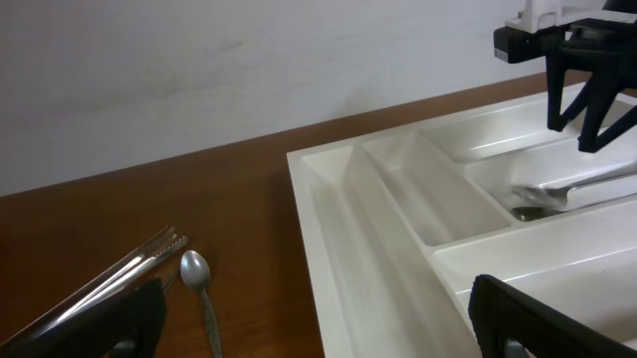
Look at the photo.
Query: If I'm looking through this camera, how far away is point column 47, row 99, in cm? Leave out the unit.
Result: 53.5
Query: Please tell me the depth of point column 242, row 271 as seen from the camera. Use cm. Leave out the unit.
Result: 33.7
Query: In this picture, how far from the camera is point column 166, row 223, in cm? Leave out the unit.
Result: 43.7
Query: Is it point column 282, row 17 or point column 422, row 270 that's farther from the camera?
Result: point column 282, row 17
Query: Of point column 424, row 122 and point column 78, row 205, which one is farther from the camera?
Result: point column 78, row 205
